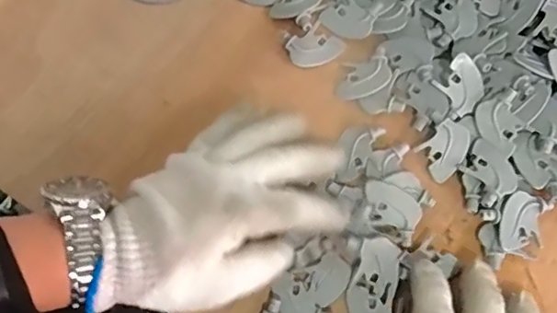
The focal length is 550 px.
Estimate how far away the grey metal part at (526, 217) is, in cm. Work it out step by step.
Opposite edges: (527, 193), (507, 252)
True size ≈ 4.3 cm
Size in pixels = √((527 − 507)² + (252 − 193)²) = 62 px
Distance = focal length × true size / size in pixels = 550 × 4.3 / 62 = 38.1 cm
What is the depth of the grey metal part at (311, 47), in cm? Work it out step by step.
Opposite edges: (293, 64), (336, 37)
True size ≈ 4.0 cm
Size in pixels = √((336 − 293)² + (64 − 37)²) = 51 px
Distance = focal length × true size / size in pixels = 550 × 4.0 / 51 = 43.1 cm
